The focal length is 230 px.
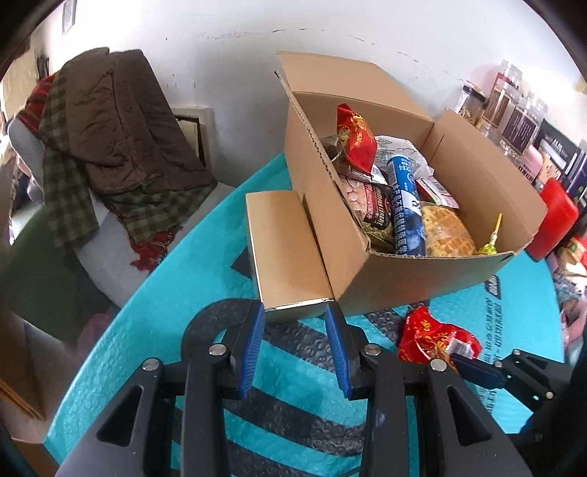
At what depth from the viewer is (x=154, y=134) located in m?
0.511

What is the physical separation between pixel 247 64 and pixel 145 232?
1.741 feet

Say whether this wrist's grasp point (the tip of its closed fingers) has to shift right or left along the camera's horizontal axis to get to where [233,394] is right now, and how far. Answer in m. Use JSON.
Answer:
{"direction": "left", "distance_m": 0.020}

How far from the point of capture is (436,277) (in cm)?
12.0

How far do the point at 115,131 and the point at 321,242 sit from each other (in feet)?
1.913

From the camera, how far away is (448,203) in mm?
239

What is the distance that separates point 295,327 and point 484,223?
259 millimetres

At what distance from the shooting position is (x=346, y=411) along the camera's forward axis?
0.120 meters

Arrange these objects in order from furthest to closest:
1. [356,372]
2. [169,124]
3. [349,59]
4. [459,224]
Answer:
[169,124]
[349,59]
[459,224]
[356,372]

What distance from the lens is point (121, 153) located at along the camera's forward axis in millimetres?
411

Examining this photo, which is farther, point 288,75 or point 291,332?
point 288,75

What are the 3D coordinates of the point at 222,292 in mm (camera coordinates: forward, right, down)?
(161, -52, 33)

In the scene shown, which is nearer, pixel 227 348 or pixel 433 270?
pixel 227 348

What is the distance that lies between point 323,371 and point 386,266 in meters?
0.088

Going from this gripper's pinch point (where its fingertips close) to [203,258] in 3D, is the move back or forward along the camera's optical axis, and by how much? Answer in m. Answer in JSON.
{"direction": "forward", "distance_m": 0.042}

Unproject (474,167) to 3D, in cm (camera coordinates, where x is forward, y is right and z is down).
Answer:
(21.0, 23.8, -10.6)

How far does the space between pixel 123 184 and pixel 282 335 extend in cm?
56.5

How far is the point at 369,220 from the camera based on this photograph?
18.3cm

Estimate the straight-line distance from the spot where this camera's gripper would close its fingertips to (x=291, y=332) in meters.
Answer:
0.032

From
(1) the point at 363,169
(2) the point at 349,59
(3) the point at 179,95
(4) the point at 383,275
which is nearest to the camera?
(4) the point at 383,275

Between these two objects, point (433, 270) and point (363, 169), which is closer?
point (433, 270)

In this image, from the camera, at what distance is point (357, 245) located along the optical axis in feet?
0.325

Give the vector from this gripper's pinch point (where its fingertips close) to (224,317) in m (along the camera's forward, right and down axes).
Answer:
(0.019, -0.048, 0.014)

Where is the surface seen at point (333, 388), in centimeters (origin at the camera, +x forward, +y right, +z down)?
(12.9, 2.8, 9.5)

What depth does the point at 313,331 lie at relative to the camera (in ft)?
0.502

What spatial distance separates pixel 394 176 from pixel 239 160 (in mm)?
656

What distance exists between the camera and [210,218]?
19.6cm
